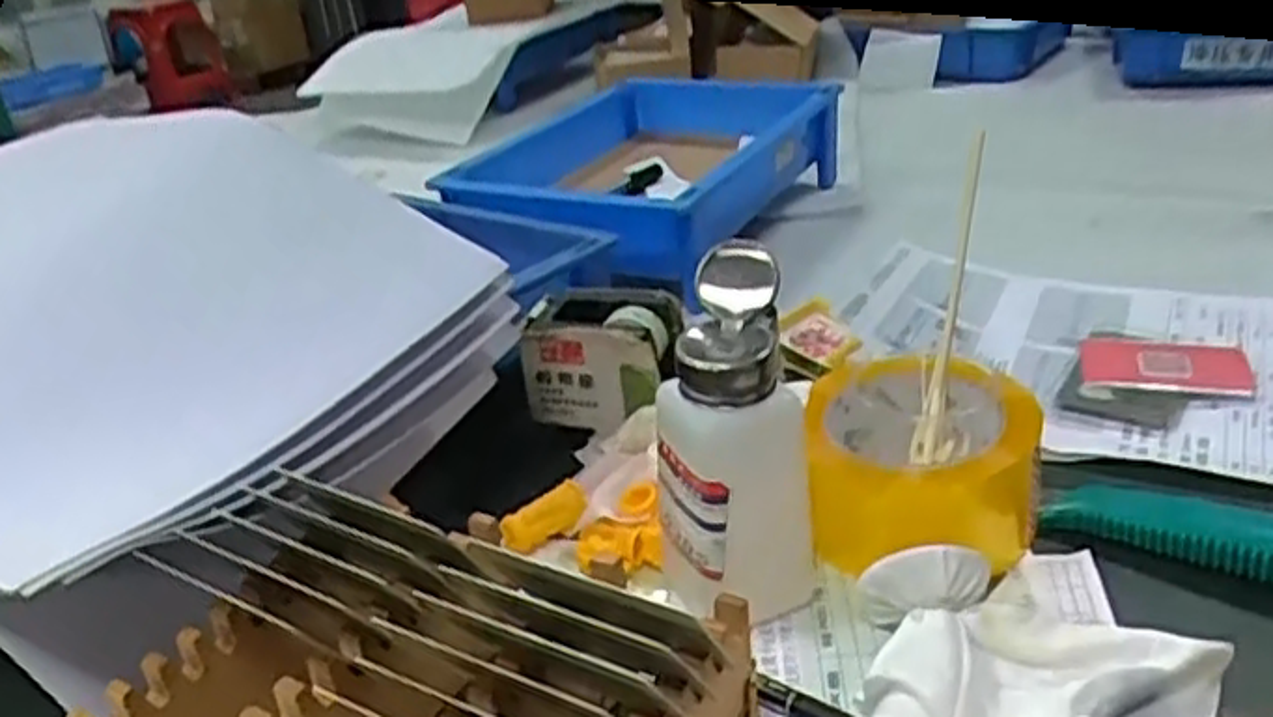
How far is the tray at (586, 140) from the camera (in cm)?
78.6
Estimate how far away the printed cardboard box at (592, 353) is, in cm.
58.1
